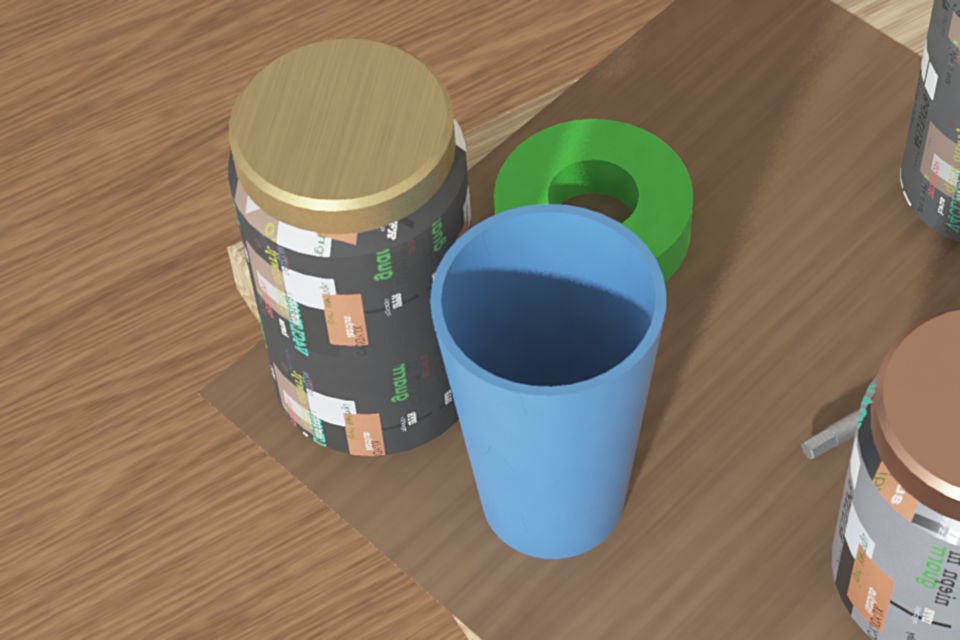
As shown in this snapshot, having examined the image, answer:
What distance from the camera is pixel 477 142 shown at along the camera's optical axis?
0.765 metres

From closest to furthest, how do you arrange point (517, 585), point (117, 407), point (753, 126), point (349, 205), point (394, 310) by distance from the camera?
point (349, 205), point (394, 310), point (517, 585), point (753, 126), point (117, 407)

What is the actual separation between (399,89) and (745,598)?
0.642 ft

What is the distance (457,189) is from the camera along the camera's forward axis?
1.980 ft

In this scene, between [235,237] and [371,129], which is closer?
[371,129]

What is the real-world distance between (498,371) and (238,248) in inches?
5.41

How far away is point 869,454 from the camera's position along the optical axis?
22.98 inches

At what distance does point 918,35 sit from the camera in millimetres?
787

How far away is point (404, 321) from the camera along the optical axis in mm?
624

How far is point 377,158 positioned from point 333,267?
0.035 metres

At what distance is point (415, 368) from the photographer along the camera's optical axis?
64.6 cm

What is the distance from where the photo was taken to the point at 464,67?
190.1cm

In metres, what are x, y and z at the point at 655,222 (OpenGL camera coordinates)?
(0.061, 0.034, -0.716)

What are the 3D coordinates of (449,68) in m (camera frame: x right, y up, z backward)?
(-0.028, 0.232, -1.901)

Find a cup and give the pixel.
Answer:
(550, 331)

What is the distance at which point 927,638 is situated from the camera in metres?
0.616

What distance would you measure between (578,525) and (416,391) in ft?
0.219

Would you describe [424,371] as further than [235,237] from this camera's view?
No
